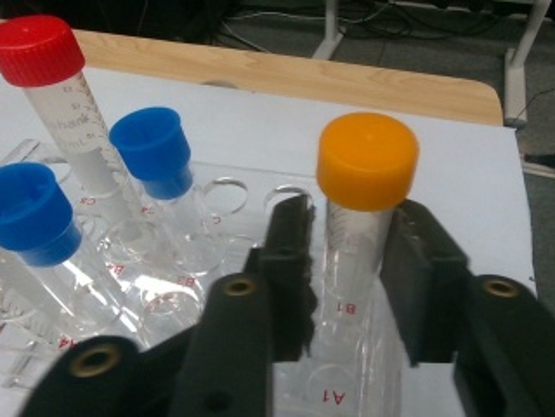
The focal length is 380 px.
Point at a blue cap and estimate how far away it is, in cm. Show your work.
Pixel: (14, 204)
Opposite edges: (0, 244), (55, 179)
Size in pixels = sqrt((55 - 0)^2 + (244 - 179)^2) = 85 px
Real size ≈ 1.6 cm
Distance = focal length * real size / size in pixels = 380 * 1.6 / 85 = 7.2 cm
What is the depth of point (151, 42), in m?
0.406
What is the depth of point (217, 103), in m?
0.296
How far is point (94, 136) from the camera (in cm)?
12.2
